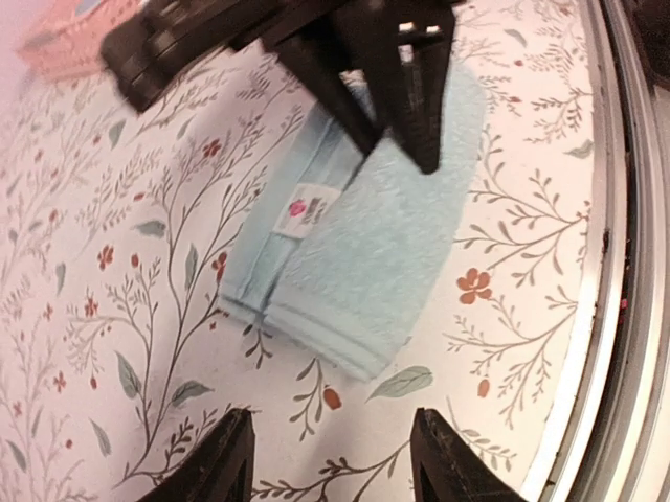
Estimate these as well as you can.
Under 10 in from the camera, the desk at 126,315? Answer yes or no. -> Yes
Looking at this photo, what's the depth of the point at 433,161? Use inches. -> Depth: 5.7 in.
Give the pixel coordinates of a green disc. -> I don't see a green disc.
How far from the camera would you say the point at 432,463 is? Use inches. -> Depth: 3.0 in.
